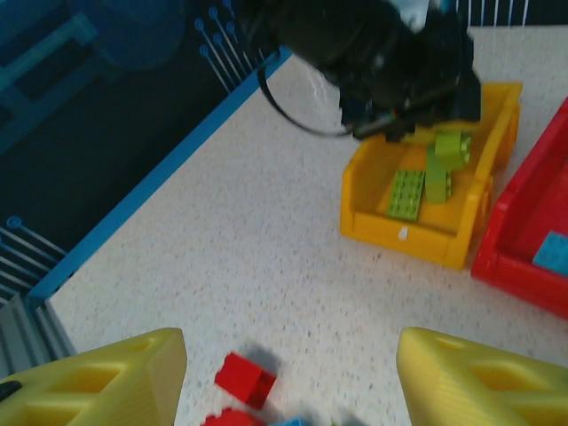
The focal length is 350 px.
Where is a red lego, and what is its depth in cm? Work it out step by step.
Location: (241, 377)
Opposite edges: (222, 368), (267, 393)
Span in the image = √((267 - 222)² + (393 - 368)²) = 51 px
True span ≈ 4.6 cm
Depth = focal length × true span / span in the image = 350 × 4.6 / 51 = 31.6 cm
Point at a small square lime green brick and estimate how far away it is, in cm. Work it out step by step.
Location: (405, 197)
Opposite edges: (392, 191), (421, 197)
Span in the image = √((421 - 392)² + (197 - 191)²) = 30 px
True span ≈ 3.0 cm
Depth = focal length × true span / span in the image = 350 × 3.0 / 30 = 35.0 cm
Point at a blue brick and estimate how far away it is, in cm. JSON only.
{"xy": [551, 257], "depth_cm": 26.4}
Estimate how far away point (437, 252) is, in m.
0.297
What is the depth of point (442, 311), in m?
0.301
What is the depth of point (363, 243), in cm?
37.2
